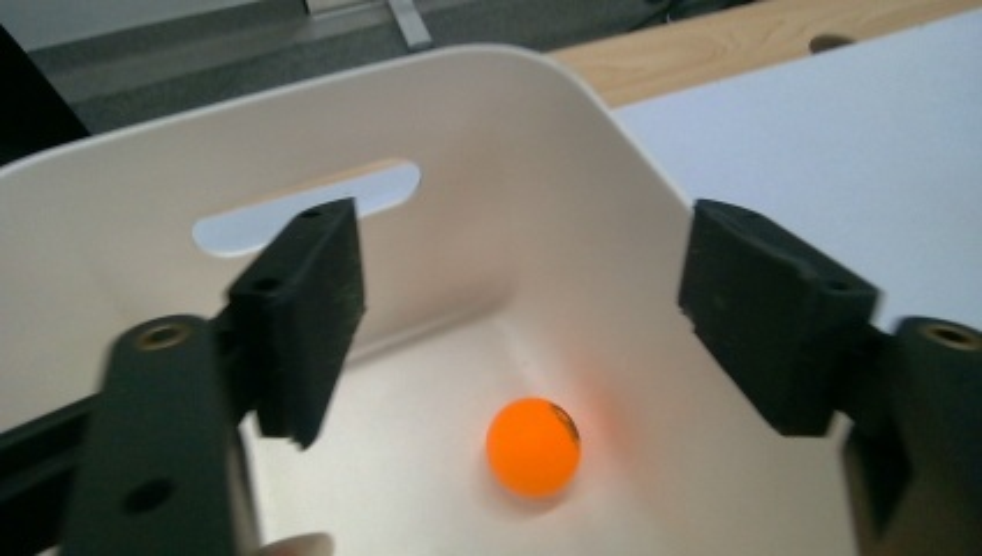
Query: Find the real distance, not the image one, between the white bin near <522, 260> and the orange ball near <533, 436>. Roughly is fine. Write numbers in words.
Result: Eight centimetres.
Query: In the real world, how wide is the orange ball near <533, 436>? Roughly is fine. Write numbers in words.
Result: Four centimetres.
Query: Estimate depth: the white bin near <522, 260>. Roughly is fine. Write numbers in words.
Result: Twenty-four centimetres.
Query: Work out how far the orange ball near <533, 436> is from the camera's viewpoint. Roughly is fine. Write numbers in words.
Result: Twenty-two centimetres.
